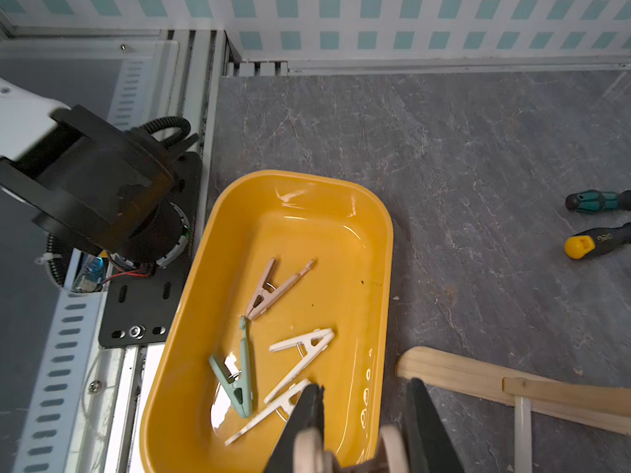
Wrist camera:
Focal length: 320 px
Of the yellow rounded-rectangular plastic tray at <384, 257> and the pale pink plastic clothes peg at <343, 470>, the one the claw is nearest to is the pale pink plastic clothes peg.
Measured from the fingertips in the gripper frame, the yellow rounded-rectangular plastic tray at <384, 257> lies 2.2 cm right, 6.1 cm down and 18.2 cm forward.
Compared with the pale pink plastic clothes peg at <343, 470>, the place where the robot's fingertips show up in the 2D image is higher.
